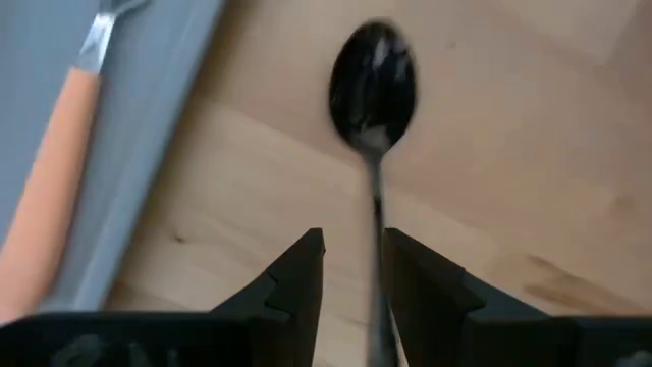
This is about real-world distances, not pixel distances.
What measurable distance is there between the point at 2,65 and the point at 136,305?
117 mm

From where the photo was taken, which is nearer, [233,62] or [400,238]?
[400,238]

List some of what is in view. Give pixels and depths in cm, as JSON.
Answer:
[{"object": "dark spoon", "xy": [372, 87], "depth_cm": 14.0}]

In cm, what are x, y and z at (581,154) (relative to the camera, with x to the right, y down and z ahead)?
(12.3, -1.4, 15.8)

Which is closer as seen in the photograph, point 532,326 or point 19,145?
point 532,326

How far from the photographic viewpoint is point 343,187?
15.3 cm

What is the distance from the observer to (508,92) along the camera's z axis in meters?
0.152

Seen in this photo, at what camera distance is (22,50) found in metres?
0.137

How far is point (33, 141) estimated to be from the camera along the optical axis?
0.465 feet

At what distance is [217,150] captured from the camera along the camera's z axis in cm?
14.7

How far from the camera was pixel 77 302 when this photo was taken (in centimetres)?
14.2

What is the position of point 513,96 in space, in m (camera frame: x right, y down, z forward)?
(0.087, -0.041, 0.152)

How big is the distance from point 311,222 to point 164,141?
71mm

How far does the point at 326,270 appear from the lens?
158 millimetres

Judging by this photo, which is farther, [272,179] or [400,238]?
[272,179]

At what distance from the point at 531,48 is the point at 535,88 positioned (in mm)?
18

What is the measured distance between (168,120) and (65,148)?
1.97 inches

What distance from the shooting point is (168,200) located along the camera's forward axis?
0.489 ft
